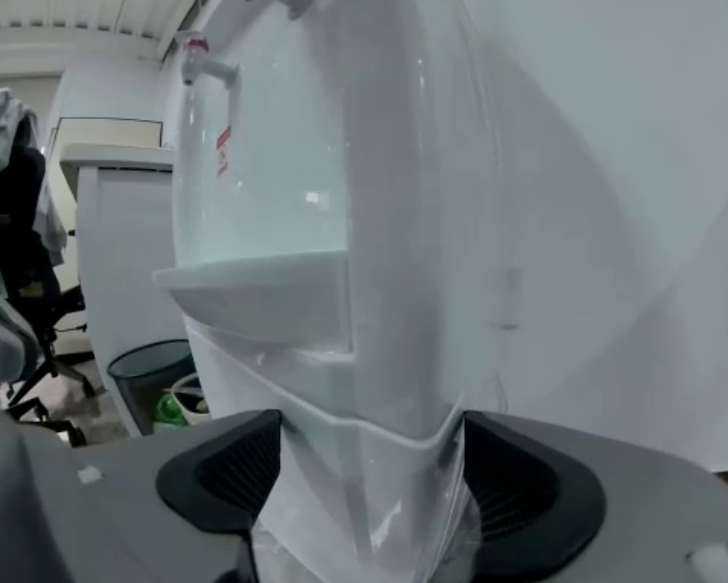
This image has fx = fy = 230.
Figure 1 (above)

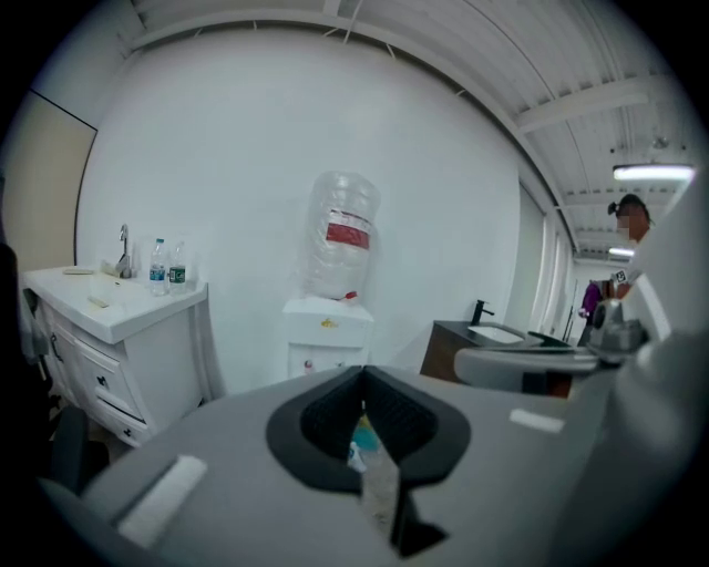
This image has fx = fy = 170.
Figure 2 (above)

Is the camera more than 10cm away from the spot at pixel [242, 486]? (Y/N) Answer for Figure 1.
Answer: N
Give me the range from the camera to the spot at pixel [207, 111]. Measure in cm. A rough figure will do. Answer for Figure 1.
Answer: Somewhere near 18cm.
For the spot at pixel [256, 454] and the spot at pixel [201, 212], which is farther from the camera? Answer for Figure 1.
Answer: Probably the spot at pixel [201, 212].
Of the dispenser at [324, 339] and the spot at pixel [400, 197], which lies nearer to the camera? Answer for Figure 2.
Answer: The dispenser at [324, 339] is in front.
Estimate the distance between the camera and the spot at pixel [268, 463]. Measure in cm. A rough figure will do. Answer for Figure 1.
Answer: Maybe 7cm.
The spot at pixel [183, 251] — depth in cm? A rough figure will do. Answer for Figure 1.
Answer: 21cm or so.
